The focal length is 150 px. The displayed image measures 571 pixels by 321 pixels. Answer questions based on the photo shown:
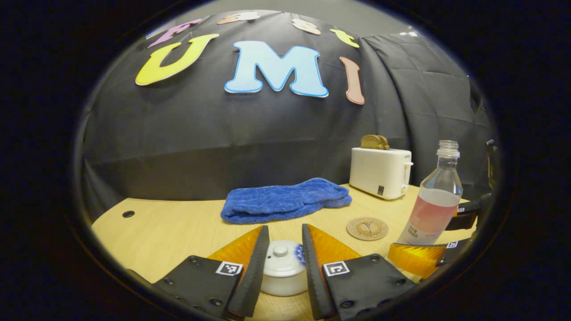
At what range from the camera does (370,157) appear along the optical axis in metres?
0.419

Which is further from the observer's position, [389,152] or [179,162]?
[179,162]

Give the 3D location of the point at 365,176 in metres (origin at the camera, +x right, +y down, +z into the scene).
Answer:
(0.288, 0.049, 0.451)

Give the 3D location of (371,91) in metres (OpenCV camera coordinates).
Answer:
(0.465, -0.446, 0.570)

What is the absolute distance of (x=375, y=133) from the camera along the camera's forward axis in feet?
2.020

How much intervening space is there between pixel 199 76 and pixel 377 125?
836 mm

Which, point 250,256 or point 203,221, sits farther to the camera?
point 203,221

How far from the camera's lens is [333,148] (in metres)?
0.540

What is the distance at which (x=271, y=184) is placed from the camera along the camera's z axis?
0.487m

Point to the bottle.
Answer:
[435,209]

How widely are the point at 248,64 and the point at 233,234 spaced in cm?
59.3

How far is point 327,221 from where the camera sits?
30.0 centimetres

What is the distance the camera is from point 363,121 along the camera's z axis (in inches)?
22.92

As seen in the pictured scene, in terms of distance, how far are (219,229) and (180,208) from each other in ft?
0.642

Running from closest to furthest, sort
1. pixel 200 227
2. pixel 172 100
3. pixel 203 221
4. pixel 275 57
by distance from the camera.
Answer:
pixel 200 227, pixel 203 221, pixel 172 100, pixel 275 57

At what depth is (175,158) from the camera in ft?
1.177

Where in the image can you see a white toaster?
[381, 171]

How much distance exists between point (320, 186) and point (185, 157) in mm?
460

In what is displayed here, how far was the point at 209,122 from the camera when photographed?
382 mm

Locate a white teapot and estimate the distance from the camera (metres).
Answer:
(284, 269), 0.096 metres

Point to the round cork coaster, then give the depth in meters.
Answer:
[367, 228], 0.235 meters

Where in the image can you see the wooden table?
[169,227]

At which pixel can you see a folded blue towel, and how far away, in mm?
[285, 200], 370 mm
